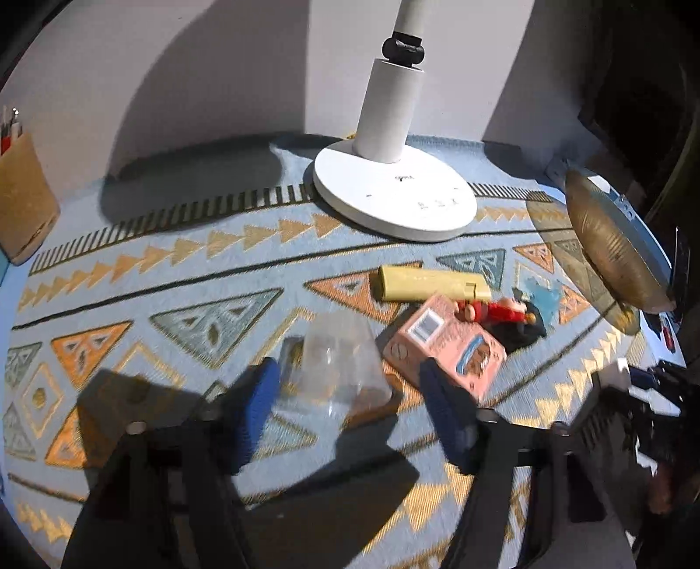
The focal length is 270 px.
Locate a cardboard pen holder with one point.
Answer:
(22, 197)

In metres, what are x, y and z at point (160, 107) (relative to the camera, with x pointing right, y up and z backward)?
(-0.185, 0.184, -0.171)

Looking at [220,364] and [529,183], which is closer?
[220,364]

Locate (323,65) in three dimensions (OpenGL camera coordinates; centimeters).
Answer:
(-2.4, 22.9, -20.0)

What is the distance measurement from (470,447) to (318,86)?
31.1cm

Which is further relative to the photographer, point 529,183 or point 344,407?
point 529,183

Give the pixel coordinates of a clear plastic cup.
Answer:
(341, 363)

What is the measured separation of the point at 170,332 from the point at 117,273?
7.6 centimetres

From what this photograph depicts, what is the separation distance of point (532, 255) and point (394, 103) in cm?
19.7

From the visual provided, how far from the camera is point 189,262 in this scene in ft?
0.518

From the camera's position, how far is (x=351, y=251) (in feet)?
0.604

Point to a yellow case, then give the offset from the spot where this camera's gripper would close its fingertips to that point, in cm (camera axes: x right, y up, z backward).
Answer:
[433,285], offset (5.5, 3.9, -3.2)

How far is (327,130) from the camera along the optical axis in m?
0.268

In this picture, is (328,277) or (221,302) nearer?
(221,302)

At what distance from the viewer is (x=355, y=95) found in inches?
9.41

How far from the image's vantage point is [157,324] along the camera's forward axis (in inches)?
5.08

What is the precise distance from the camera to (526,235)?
245mm

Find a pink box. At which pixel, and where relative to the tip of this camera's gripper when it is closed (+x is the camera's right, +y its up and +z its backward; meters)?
(446, 346), offset (0.051, 0.007, 0.003)

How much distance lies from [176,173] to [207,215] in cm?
8.8

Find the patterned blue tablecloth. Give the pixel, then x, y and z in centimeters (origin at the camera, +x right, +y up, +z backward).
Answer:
(131,280), at (-14.8, 0.8, -14.1)

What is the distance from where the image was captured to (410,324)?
133 mm

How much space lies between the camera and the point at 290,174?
0.757 feet
